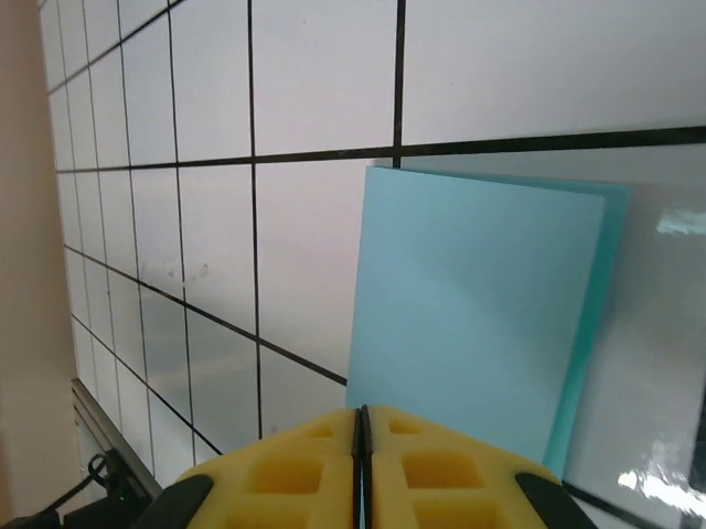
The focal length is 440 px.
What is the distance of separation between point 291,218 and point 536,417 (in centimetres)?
13.6

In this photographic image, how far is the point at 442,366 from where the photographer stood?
157 mm

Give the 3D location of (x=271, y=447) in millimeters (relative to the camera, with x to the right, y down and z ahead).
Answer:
(-13, 29, 72)

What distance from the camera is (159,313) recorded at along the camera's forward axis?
0.362 meters

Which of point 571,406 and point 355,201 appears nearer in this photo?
point 571,406

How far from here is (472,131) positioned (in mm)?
138

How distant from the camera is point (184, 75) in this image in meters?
0.277

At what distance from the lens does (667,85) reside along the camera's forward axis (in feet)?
0.329

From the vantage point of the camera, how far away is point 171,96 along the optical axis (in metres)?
0.296

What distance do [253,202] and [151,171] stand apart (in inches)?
5.86

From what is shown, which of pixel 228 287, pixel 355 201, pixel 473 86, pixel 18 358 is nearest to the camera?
pixel 473 86

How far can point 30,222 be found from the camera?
60.3 centimetres

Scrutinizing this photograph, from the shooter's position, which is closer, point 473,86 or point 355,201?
point 473,86

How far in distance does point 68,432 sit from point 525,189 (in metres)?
0.792

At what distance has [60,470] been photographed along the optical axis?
0.680 metres

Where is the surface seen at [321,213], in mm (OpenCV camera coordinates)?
(-14, -25, 196)

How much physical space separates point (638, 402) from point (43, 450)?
0.813 m

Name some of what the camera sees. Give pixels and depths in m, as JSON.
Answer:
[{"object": "sheet", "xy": [474, 320], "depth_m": 0.145}]
